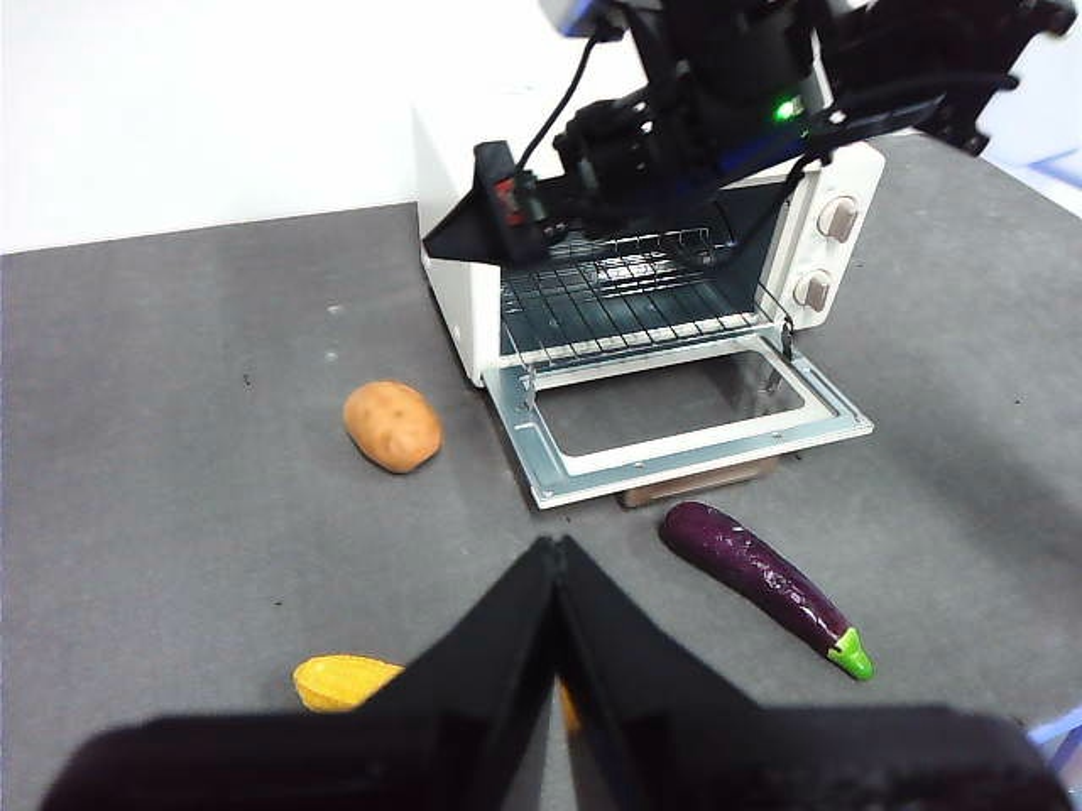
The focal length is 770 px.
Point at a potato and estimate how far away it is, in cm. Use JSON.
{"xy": [393, 423], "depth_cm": 59.1}
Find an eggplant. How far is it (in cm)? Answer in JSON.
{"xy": [700, 533], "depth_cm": 55.6}
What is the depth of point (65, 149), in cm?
76.4
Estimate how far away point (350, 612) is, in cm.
52.9
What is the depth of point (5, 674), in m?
0.48
